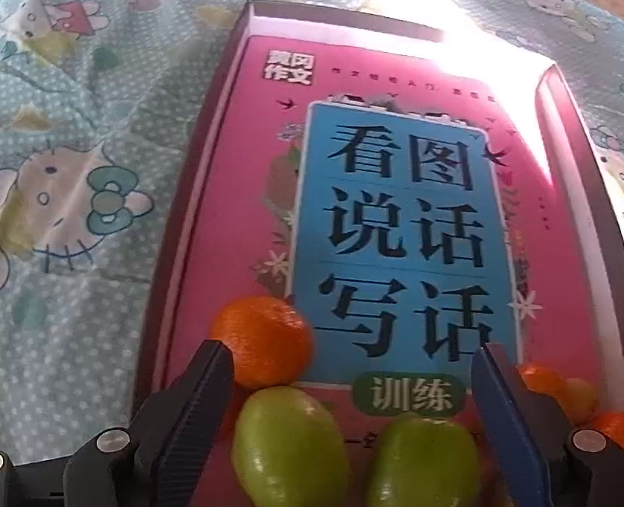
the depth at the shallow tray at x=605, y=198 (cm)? I'd say 22.4 cm.
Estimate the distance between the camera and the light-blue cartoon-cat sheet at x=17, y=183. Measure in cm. 21.5 cm from the camera.
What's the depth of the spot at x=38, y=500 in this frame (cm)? About 6.5 cm.
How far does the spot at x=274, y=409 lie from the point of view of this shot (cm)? Somewhere near 14.8 cm.
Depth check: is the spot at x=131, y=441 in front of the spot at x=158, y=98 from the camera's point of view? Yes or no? yes
